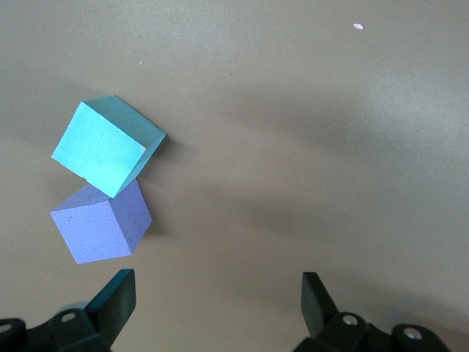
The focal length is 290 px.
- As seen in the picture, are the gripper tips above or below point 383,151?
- Below.
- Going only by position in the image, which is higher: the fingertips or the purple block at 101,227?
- The purple block at 101,227.
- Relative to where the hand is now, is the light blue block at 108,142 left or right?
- Left.
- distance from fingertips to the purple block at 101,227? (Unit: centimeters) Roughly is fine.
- 15 centimeters.
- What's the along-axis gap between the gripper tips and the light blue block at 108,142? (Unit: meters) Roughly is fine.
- 0.08 meters.
